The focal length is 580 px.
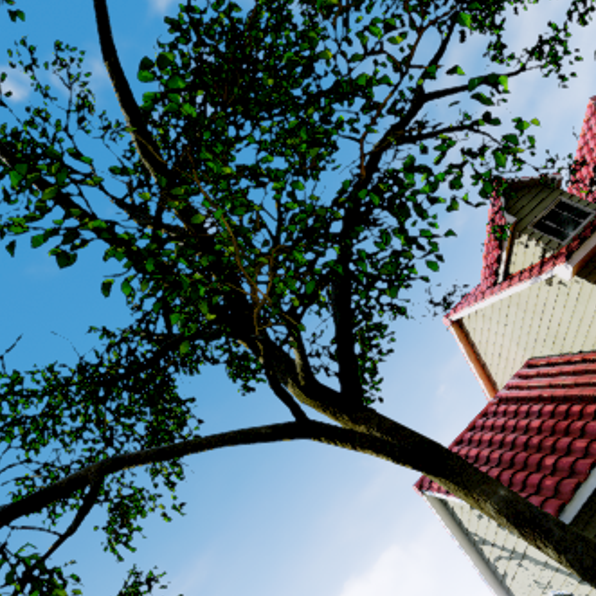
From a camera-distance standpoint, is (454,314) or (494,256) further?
(454,314)

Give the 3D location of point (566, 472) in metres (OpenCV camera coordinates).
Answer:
(5.36, 3.48, 10.76)

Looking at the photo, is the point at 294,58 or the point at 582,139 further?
the point at 582,139

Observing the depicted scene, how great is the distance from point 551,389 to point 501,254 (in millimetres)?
3827

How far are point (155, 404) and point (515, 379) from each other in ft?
32.0

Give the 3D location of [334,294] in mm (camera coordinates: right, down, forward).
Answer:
(698, -34, 10309)

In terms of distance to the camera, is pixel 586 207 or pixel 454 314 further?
pixel 454 314

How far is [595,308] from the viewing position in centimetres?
1327

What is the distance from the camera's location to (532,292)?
576 inches

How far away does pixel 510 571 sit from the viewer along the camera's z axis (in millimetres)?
13746

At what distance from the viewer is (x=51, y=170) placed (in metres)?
4.72

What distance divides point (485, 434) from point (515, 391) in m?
1.75

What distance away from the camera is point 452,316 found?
1754 cm

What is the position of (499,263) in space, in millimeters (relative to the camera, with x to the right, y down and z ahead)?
(5590, -905, 15414)

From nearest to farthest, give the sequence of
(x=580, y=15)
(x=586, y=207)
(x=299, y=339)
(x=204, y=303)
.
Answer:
(x=204, y=303)
(x=299, y=339)
(x=580, y=15)
(x=586, y=207)

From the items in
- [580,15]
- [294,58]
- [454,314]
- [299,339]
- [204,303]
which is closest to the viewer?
[294,58]

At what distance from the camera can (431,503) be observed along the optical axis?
14270 millimetres

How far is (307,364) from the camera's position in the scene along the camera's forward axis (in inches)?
381

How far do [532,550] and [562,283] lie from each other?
249 inches

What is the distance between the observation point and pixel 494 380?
60.3 feet

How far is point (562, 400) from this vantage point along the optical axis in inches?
522

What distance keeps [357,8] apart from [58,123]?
6784 mm

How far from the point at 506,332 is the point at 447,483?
9.03m
